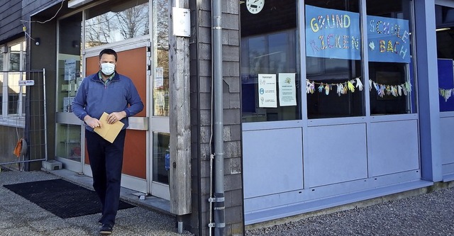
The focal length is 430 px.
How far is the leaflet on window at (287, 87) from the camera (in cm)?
466.0
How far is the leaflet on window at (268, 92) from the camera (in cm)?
452.7
